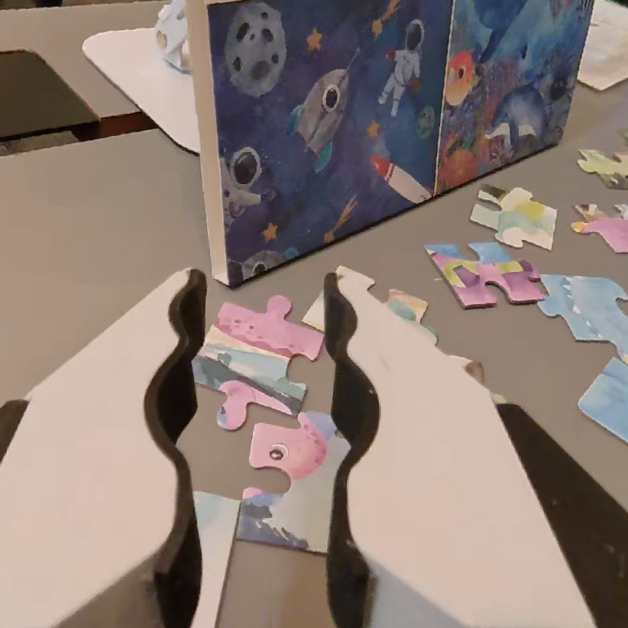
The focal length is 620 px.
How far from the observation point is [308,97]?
0.857 feet

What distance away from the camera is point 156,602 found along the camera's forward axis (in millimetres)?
67

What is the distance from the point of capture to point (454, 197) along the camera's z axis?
36.9 cm

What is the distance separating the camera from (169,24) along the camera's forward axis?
0.382 m

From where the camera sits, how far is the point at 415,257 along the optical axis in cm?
31.7

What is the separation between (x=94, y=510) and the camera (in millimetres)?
74

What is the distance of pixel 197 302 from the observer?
12.4 cm

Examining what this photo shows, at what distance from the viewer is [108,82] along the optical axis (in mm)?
385
